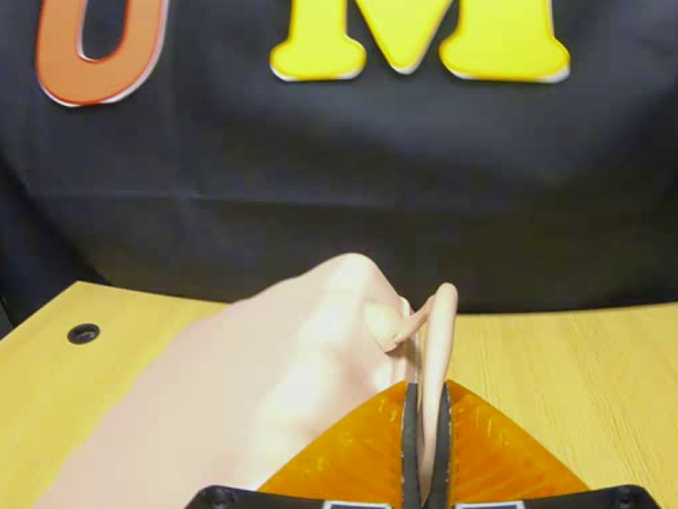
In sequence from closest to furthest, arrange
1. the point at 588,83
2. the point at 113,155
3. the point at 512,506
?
the point at 512,506 → the point at 588,83 → the point at 113,155

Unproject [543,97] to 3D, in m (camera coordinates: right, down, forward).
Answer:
(0.210, -0.187, 0.381)

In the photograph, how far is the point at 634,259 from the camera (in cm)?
45.3

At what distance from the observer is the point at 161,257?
58.3 cm

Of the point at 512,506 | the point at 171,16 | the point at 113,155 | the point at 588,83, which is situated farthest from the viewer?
the point at 113,155

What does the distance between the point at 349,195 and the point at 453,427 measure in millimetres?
392

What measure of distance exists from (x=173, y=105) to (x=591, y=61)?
0.49 m

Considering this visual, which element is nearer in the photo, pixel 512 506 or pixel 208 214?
pixel 512 506

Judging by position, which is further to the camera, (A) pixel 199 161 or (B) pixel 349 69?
(A) pixel 199 161

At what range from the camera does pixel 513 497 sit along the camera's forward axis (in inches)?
3.00

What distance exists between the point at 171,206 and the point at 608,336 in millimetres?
598

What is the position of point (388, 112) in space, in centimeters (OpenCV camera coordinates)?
(4.9, -17.1, 42.7)

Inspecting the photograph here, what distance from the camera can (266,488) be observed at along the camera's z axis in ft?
0.29

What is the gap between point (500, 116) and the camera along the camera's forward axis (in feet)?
1.32

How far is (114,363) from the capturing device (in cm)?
46.7

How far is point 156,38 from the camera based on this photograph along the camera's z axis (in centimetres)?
44.0

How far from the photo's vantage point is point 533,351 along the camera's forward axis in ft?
1.49

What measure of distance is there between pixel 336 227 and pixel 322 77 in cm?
19.8

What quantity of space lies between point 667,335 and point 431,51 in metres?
0.50

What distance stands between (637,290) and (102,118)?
2.577ft

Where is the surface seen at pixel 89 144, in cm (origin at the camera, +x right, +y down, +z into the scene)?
(-37.1, -16.0, 52.2)

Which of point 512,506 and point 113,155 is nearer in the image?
point 512,506

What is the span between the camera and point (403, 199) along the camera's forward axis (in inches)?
18.58
